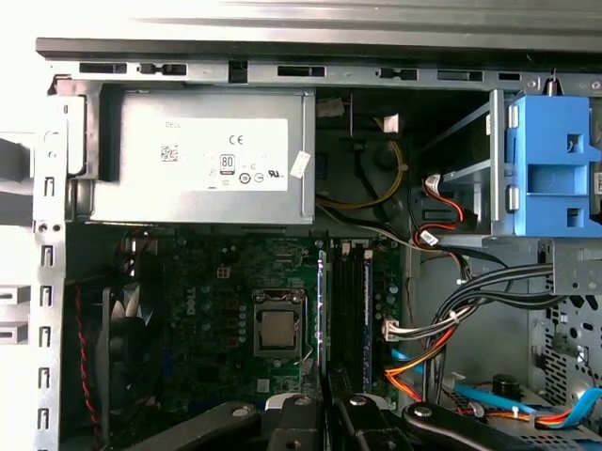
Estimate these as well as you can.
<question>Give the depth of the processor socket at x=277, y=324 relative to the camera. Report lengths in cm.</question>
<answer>35 centimeters</answer>
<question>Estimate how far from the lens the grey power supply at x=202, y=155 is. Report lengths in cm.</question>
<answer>22 centimeters</answer>
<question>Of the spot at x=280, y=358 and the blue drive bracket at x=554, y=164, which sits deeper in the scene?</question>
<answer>the spot at x=280, y=358</answer>
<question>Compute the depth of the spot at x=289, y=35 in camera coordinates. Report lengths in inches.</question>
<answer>8 inches</answer>
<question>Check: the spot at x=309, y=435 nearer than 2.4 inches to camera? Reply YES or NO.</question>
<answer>NO</answer>
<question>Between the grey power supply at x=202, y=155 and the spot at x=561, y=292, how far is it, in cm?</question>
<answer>23 centimeters</answer>
